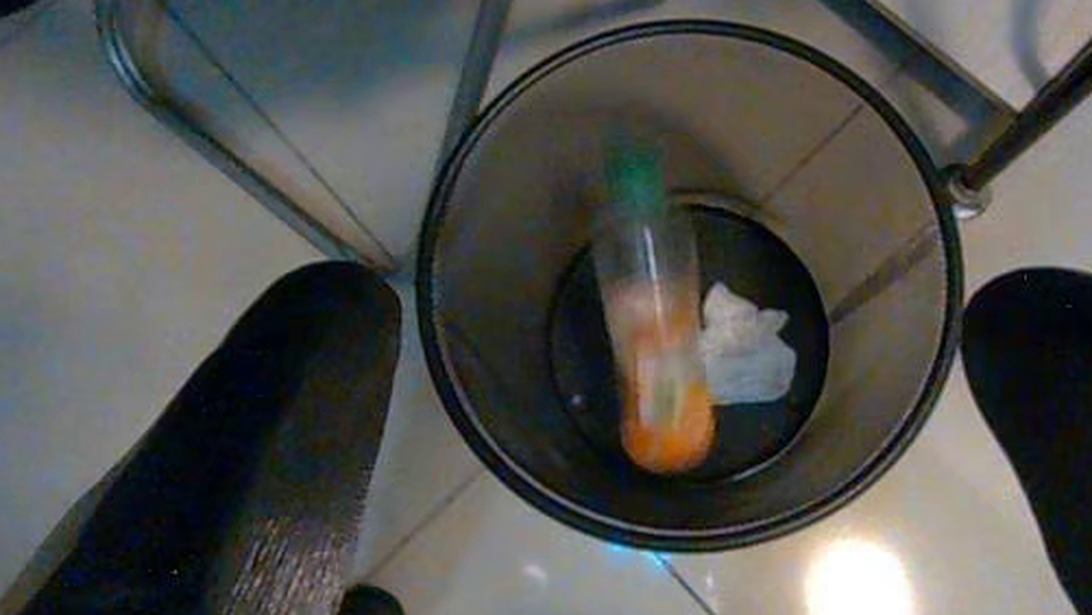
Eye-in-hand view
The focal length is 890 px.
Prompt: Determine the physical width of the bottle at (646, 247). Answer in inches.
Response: 2.4 inches

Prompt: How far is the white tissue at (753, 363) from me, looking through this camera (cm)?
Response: 59.4 centimetres

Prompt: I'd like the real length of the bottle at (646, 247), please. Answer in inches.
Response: 7.9 inches

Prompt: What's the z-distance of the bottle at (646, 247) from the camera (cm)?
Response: 52.0 centimetres

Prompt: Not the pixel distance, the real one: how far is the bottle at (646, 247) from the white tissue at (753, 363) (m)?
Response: 0.131 metres

